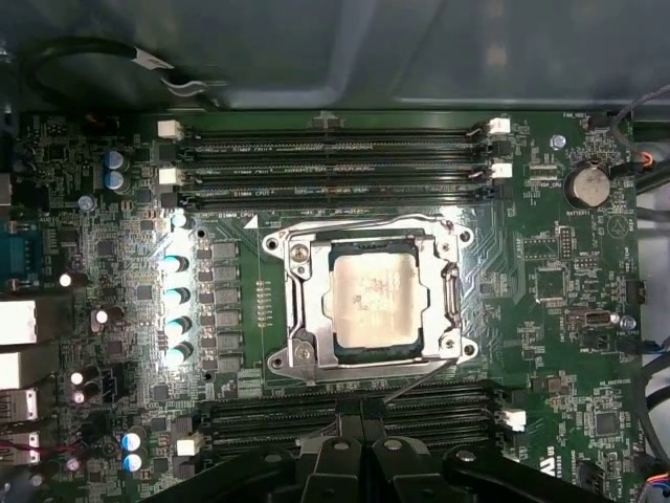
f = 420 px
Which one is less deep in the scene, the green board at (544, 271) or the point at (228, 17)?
the point at (228, 17)
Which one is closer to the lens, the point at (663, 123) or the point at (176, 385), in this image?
the point at (176, 385)
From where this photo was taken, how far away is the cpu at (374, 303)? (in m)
roughly 0.195 m
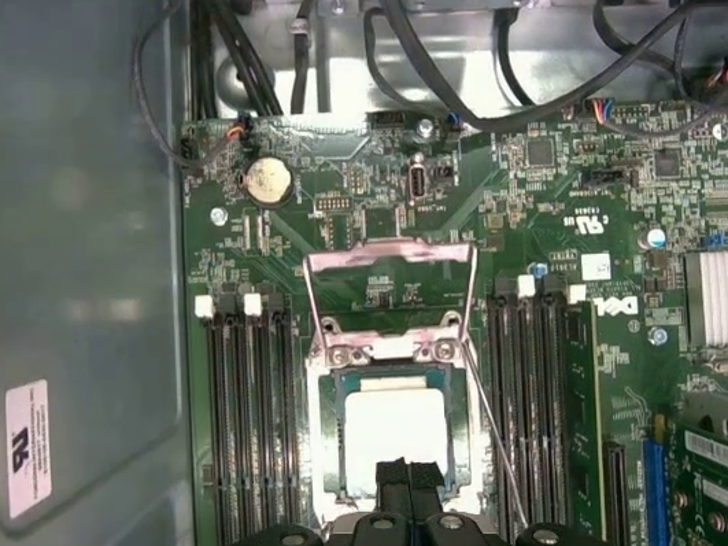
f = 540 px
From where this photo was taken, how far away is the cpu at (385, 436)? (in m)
roughly 0.236 m
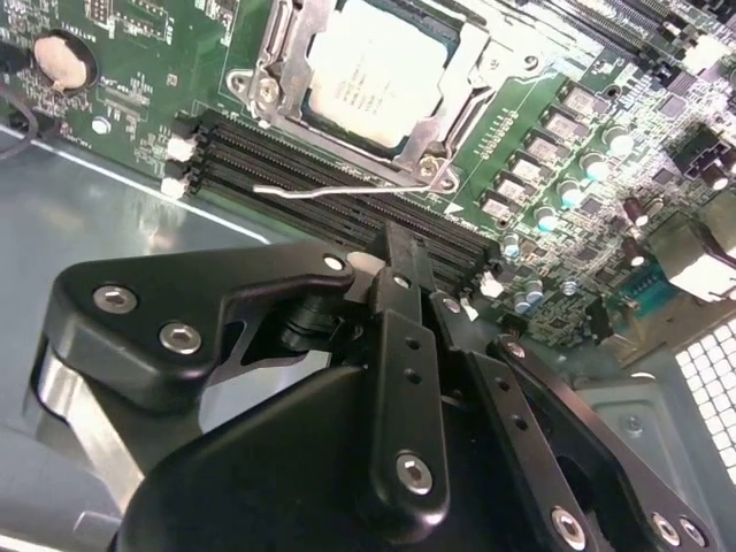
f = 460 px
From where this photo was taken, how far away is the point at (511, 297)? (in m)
roughly 0.238 m
